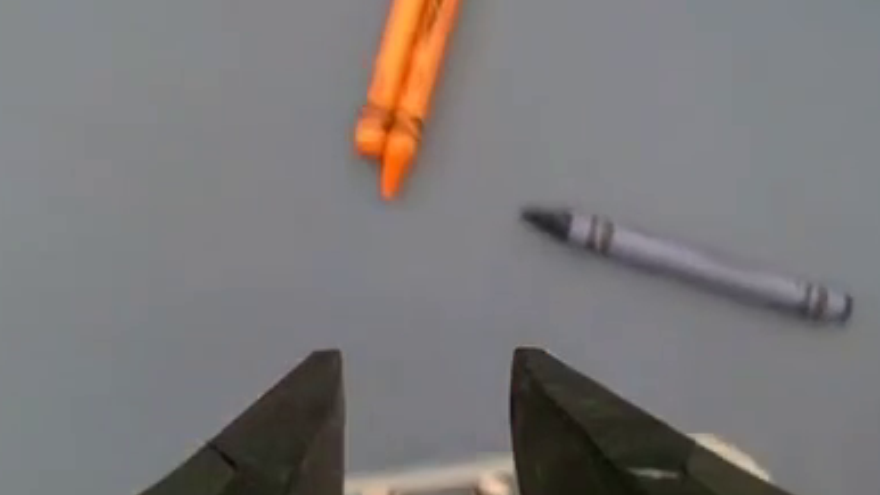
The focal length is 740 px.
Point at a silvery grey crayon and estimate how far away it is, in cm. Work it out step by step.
Position in the image: (632, 247)
Endpoints: (523, 213), (850, 313)
Span in pixels = sqrt((850 - 523)^2 + (313 - 213)^2) = 342 px
True span ≈ 9.3 cm
Depth = focal length * true span / span in pixels = 740 * 9.3 / 342 = 20.1 cm
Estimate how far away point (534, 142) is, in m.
0.214
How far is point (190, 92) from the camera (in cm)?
21.9
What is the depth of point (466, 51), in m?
0.217
